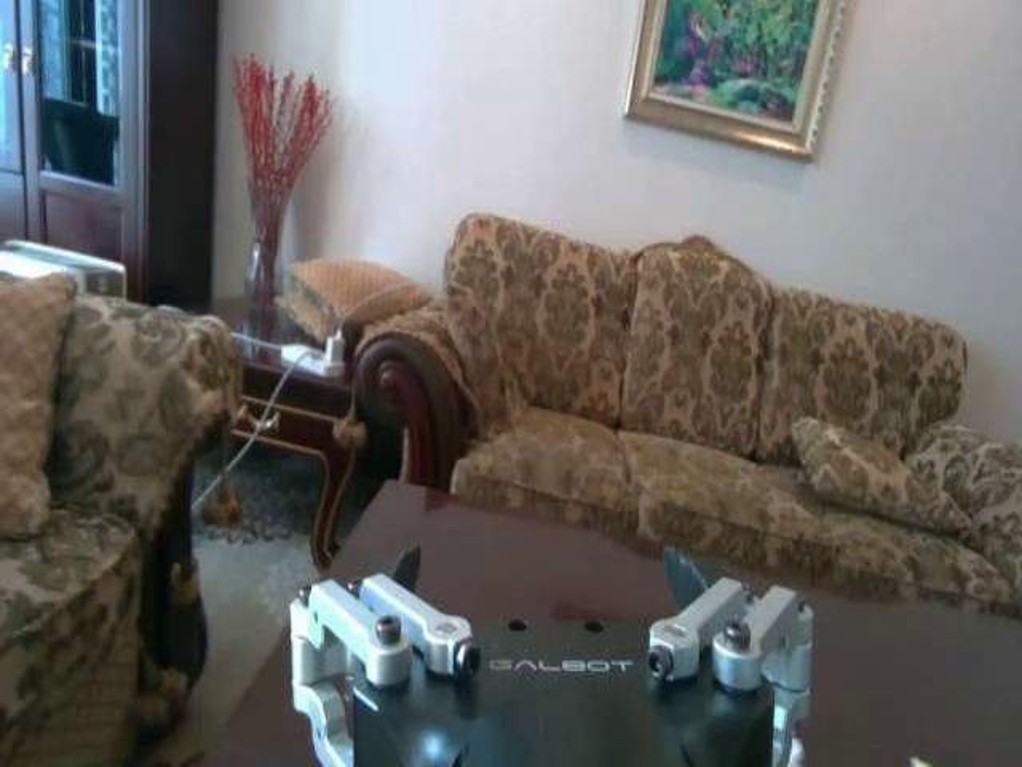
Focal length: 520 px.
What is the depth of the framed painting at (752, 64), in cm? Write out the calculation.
Real size: about 78.3 cm
Edges: (637, 42), (830, 80)
Size in the image = sqrt((830 - 637)^2 + (80 - 42)^2) = 197 px
Depth = focal length * real size / size in the image = 520 * 78.3 / 197 = 206.7 cm
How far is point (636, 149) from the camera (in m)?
2.19
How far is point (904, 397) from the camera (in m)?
1.91
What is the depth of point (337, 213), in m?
2.31
